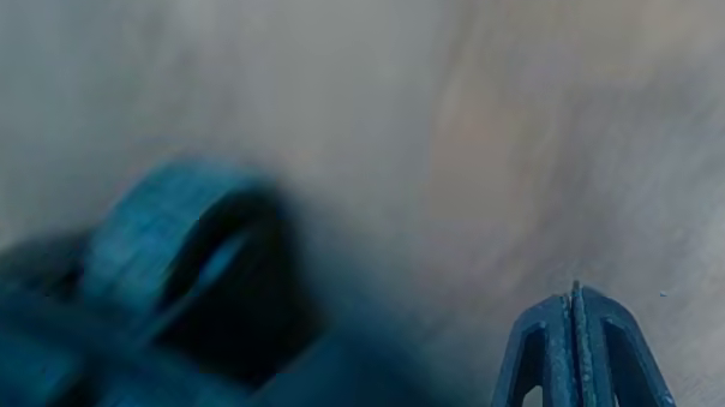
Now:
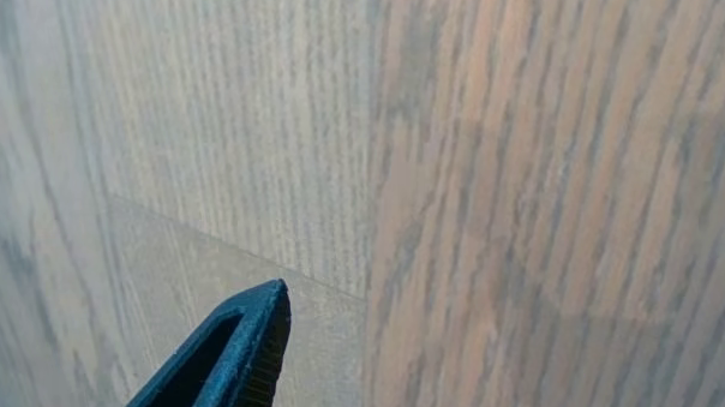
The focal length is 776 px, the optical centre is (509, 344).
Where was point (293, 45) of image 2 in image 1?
out of view
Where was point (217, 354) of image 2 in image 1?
on the gripper
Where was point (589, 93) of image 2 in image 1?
out of view
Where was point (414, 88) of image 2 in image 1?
out of view
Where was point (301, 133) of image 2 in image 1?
out of view
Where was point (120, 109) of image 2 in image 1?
out of view
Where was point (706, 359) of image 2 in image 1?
out of view
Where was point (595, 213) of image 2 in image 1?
out of view
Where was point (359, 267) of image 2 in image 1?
out of view
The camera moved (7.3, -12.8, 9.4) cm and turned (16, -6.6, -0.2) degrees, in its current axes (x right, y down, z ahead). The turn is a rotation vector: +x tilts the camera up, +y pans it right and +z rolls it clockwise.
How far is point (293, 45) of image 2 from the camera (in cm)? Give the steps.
In image 1: out of view, so can't triangulate
Depth by eye ≈ 22.9 cm
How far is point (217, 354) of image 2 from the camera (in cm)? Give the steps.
In image 1: it moves with the camera, so can't triangulate
Depth by eye ≈ 9.7 cm
